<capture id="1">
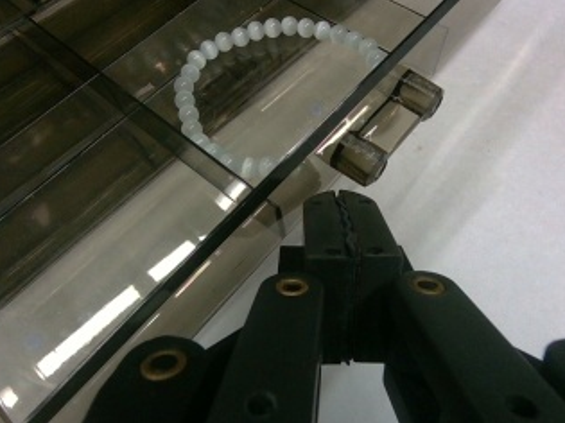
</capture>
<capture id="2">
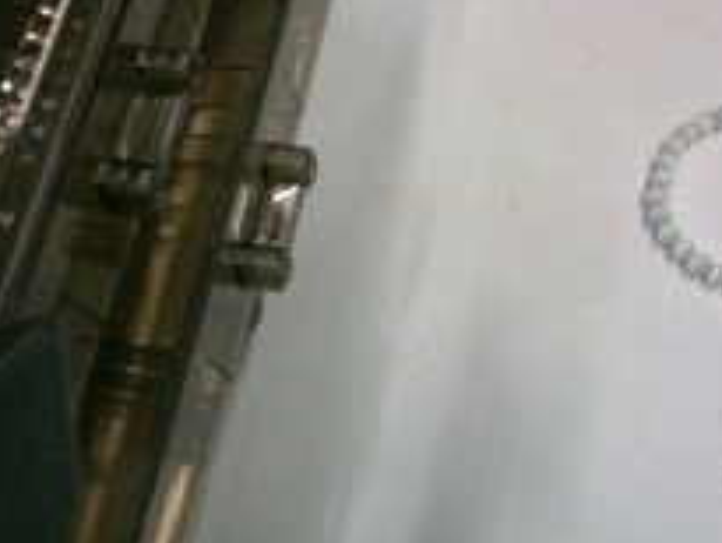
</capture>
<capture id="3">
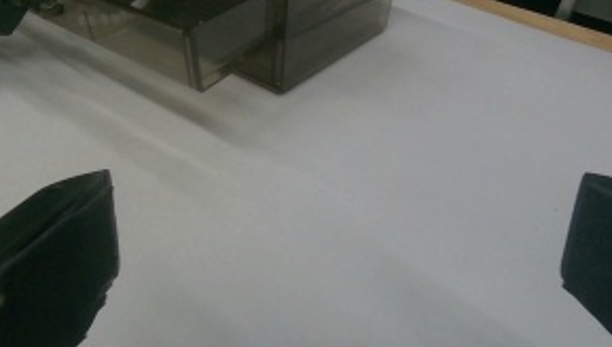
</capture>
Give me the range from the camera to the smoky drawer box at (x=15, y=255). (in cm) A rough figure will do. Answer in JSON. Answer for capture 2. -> {"estimate_cm": 12}
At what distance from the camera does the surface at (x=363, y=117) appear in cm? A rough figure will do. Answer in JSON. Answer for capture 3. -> {"estimate_cm": 26}
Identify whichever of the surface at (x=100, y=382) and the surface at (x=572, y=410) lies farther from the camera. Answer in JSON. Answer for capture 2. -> {"estimate": "surface at (x=572, y=410)"}
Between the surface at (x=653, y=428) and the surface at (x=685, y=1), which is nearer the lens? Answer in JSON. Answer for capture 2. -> {"estimate": "surface at (x=653, y=428)"}
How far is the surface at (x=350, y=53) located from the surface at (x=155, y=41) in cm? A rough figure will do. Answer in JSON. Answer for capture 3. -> {"estimate_cm": 15}
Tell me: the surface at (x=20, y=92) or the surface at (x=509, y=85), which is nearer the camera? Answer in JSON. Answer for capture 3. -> {"estimate": "surface at (x=20, y=92)"}
